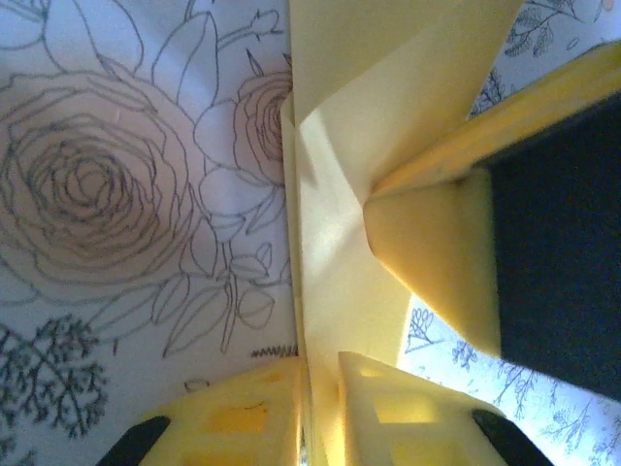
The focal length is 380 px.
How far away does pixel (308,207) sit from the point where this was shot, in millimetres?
92 mm
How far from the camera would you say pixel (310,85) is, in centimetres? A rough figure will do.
9 cm
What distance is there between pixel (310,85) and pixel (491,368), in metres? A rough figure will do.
0.12 m
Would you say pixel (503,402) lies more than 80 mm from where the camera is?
yes
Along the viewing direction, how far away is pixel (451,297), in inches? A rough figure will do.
3 in
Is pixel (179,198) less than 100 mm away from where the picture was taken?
yes
